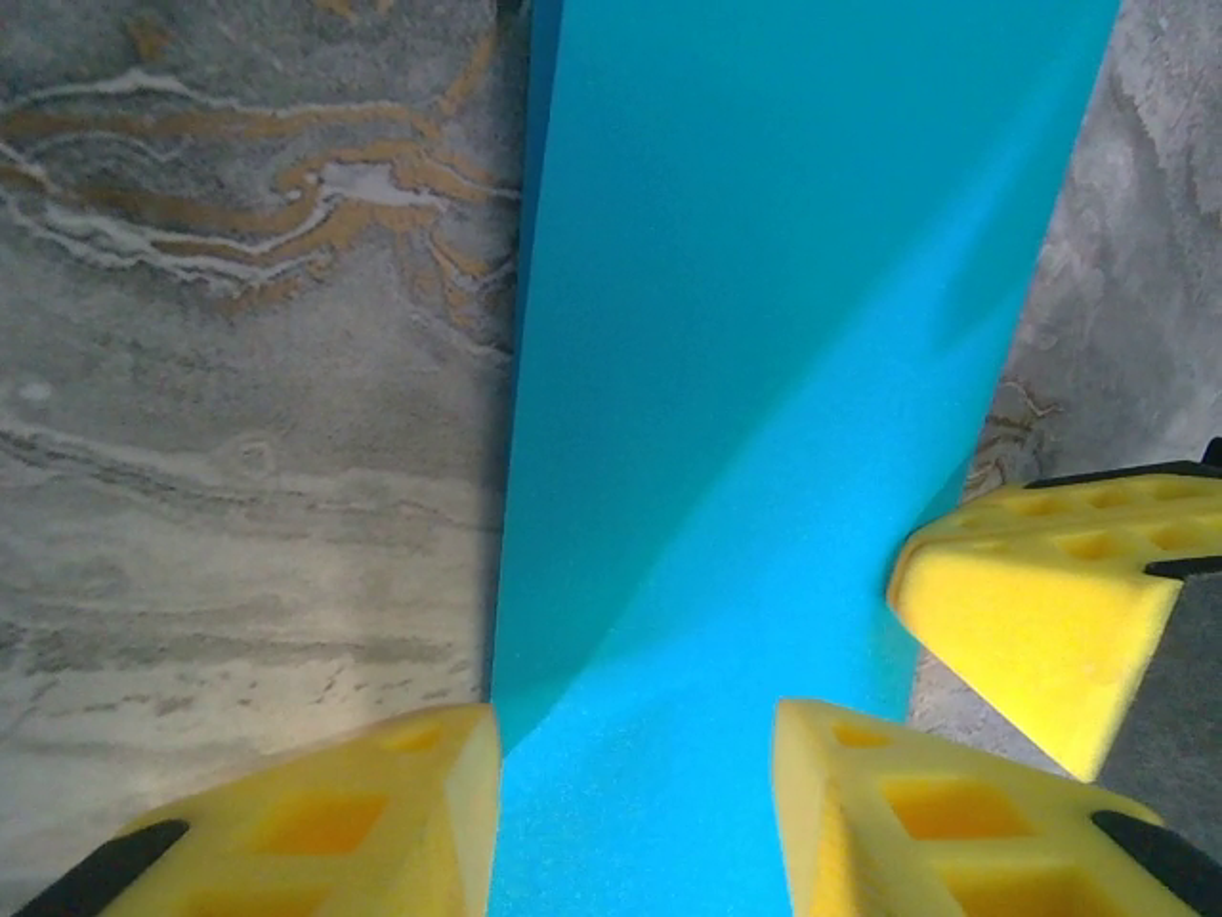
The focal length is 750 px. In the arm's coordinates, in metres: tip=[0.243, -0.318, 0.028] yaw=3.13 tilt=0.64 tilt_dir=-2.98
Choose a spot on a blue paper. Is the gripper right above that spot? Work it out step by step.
Blue paper: pixel (795, 195)
Going straight down, the gripper lands at: (577, 691)
Offset right in the image ≈ 0.032 m
Offset up in the image ≈ 0.063 m
Image right, in the arm's axes = (cos(yaw), sin(yaw)) = (cos(3.13), sin(3.13)) = (-1.000, 0.012)
Image up, in the arm's axes = (-sin(yaw), cos(yaw)) = (-0.012, -1.000)
Move = offset right × image right + offset up × image up = 0.032 × (-1.000, 0.012) + 0.063 × (-0.012, -1.000) = (-0.033, -0.063) m
Target = tip + move = (0.243, -0.318) + (-0.033, -0.063) = (0.210, -0.381) m
Length of the move = √((-0.033)² + (-0.063)²) = 0.071 m
Lined up (within 0.02 m)? 0.071 ≥ 0.02, so no
